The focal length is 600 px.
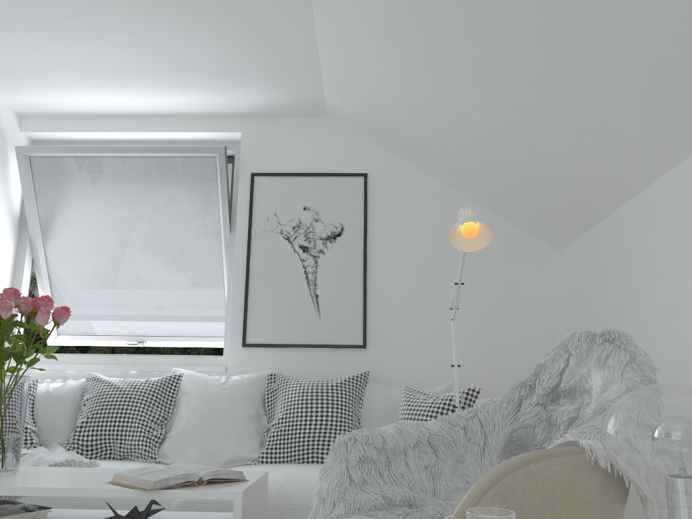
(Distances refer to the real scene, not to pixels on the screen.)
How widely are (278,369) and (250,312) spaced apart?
1.23 ft

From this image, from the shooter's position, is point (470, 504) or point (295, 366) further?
point (295, 366)

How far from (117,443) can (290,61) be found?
2.10 meters

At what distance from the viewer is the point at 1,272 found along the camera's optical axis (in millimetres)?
3651

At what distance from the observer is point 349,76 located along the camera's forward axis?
3122mm

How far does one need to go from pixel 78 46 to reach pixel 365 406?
2328mm

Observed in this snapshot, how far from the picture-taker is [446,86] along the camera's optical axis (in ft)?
8.73

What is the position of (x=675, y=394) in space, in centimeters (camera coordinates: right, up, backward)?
(40, -17, -74)

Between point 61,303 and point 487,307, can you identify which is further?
point 61,303

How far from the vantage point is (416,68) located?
267 cm

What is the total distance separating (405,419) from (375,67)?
165 centimetres

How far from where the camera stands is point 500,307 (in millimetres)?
3498

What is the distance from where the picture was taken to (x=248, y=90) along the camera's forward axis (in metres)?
3.48

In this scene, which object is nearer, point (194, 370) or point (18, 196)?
point (194, 370)

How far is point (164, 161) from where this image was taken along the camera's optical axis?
369 cm

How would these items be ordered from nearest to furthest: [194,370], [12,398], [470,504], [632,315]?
[470,504], [12,398], [632,315], [194,370]

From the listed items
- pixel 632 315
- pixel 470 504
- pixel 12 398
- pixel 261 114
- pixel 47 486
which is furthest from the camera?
pixel 261 114

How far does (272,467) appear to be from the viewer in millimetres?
2592

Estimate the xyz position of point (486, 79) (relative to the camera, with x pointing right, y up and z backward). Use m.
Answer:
(0.57, 0.73, -2.44)

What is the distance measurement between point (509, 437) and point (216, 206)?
2549mm

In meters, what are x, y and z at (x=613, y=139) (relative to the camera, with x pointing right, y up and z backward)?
(1.03, 0.46, -2.31)

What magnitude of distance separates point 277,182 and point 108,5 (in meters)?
1.36

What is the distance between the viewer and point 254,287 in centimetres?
356
